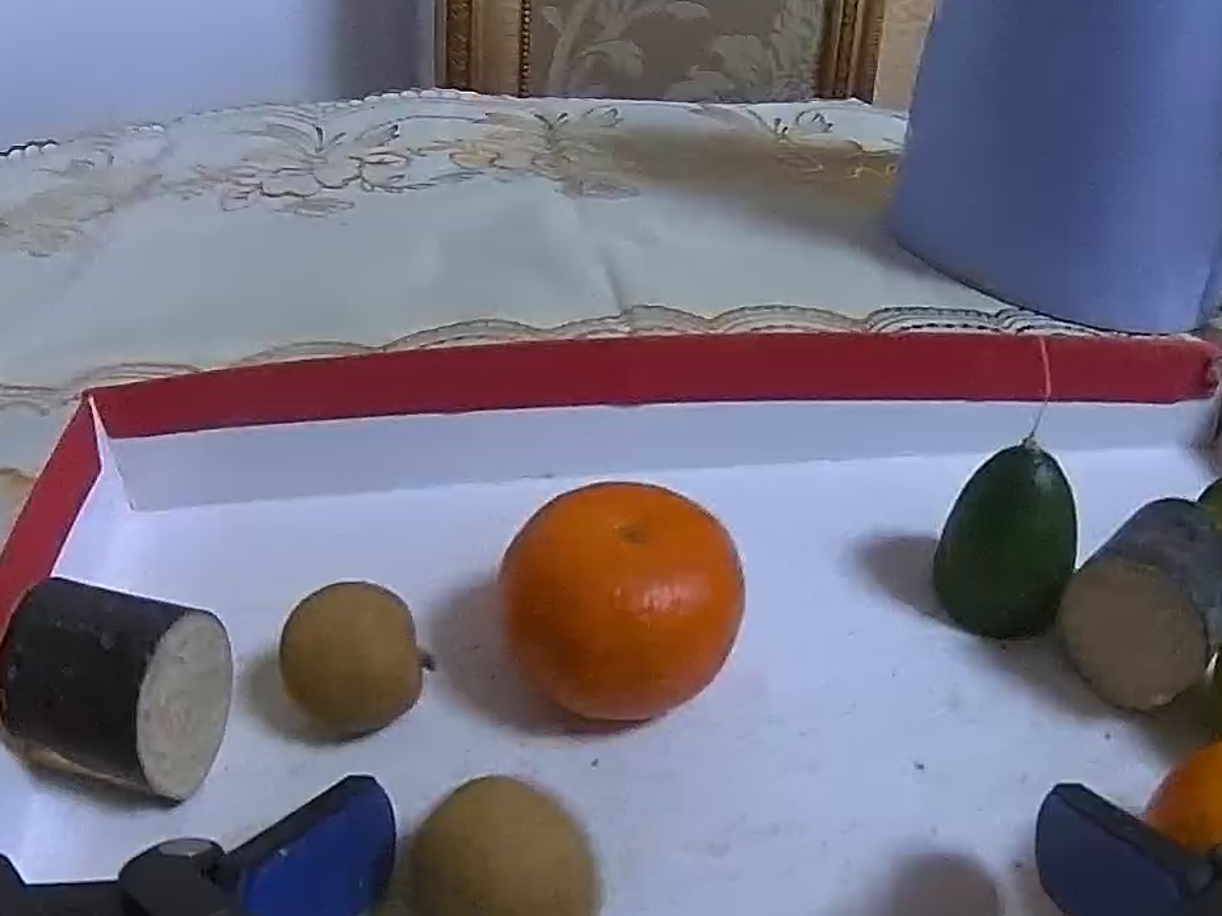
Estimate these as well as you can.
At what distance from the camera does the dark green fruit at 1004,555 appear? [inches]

7.7 inches.

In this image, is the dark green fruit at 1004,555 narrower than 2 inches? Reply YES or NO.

YES.

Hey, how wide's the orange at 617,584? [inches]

1.7 inches.

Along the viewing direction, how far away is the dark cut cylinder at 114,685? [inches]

5.2 inches.

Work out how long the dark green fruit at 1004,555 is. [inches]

1.6 inches.

